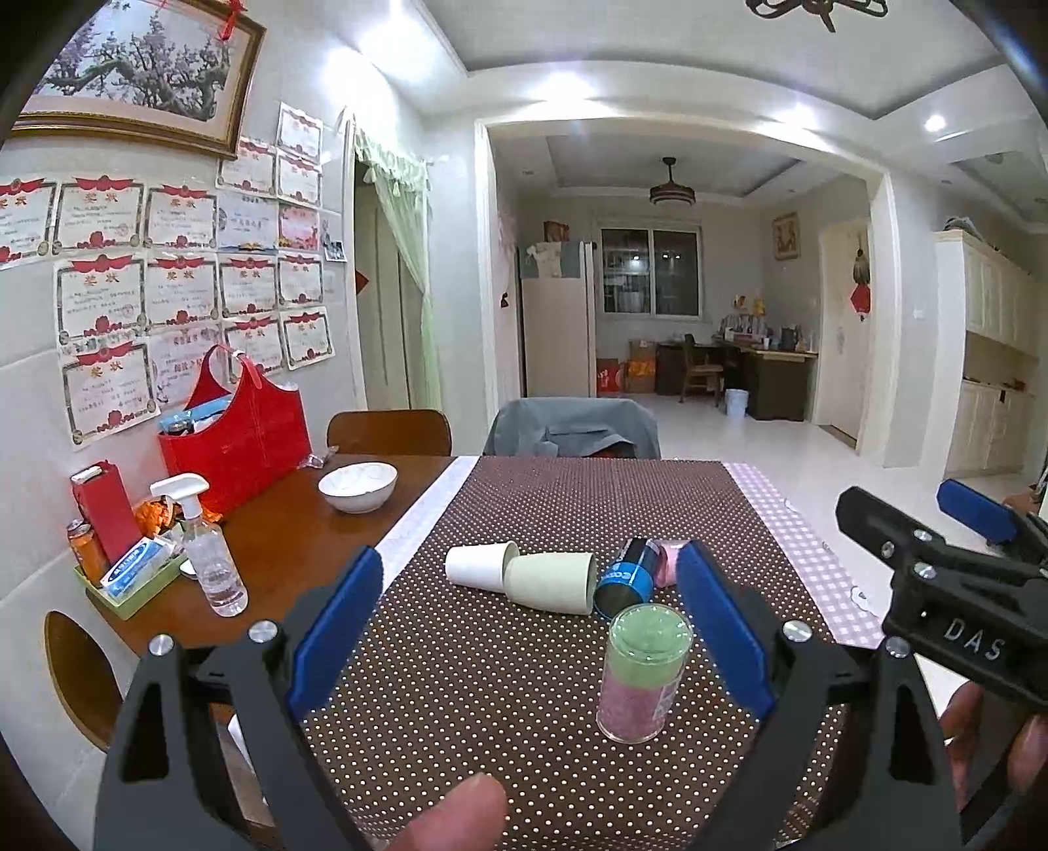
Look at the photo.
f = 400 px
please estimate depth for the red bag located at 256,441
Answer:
about 81.0 cm
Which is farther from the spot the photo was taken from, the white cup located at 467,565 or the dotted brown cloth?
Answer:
the white cup
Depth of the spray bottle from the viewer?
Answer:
about 40.1 cm
